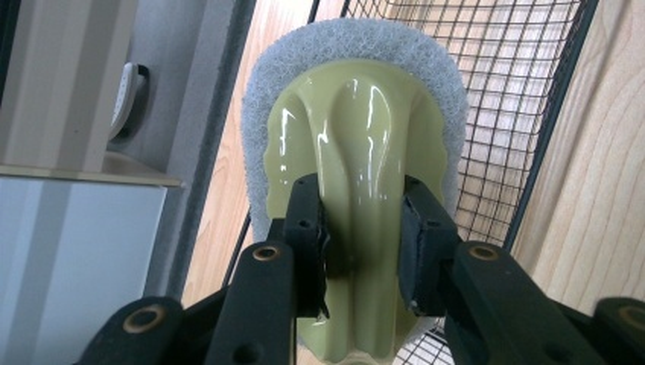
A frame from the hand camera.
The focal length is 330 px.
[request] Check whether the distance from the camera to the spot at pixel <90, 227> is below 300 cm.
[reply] Yes
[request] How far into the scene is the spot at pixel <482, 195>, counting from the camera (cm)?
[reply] 24.5 cm or so.
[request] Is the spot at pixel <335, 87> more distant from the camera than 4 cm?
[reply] Yes
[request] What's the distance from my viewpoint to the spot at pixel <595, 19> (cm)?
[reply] I'd estimate 21.6 cm.
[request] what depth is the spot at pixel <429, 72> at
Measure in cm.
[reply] Close to 10.1 cm.
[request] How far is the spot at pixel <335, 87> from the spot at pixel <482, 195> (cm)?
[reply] About 19.8 cm, straight-line.
